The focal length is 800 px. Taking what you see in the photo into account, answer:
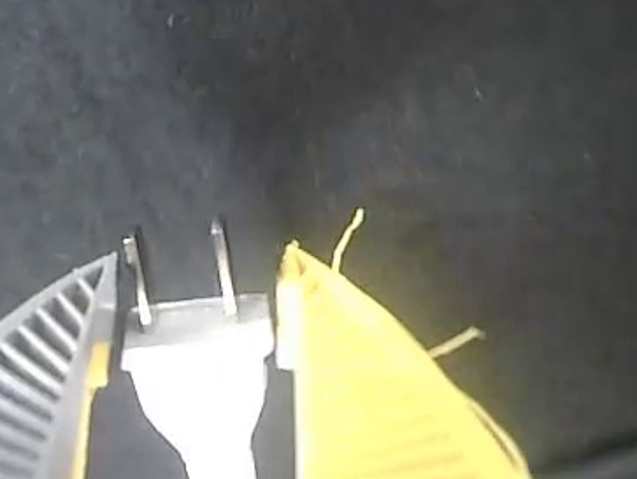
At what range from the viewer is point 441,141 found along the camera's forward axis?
14.5 centimetres

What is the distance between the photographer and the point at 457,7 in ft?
0.444

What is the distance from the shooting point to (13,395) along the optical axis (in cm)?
9.5

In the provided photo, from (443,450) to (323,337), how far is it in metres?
0.027

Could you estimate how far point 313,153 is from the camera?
145 millimetres

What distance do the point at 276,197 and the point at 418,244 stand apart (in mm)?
28

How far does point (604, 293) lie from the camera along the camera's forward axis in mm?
162

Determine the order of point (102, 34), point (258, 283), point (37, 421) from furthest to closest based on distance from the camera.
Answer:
1. point (258, 283)
2. point (102, 34)
3. point (37, 421)

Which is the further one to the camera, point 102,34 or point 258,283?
point 258,283

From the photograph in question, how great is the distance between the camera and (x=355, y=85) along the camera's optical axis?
14.0 centimetres

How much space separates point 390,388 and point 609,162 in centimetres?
7.1

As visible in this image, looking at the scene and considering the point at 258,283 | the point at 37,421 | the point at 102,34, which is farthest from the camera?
the point at 258,283

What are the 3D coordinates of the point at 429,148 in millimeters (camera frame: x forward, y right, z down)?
(146, 20, -16)

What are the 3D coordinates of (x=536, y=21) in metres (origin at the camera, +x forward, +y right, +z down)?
(0.138, 0.037, -0.037)

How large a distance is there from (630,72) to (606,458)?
3.27 inches

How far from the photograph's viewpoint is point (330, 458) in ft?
0.302

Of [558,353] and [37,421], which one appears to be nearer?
[37,421]

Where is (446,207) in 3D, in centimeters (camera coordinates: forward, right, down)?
(15.1, 2.3, -0.6)

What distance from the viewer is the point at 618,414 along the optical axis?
175 millimetres

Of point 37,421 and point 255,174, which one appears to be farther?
point 255,174

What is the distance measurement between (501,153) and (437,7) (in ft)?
0.096

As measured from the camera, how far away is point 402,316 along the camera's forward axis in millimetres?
162

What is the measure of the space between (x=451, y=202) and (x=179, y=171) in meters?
0.050
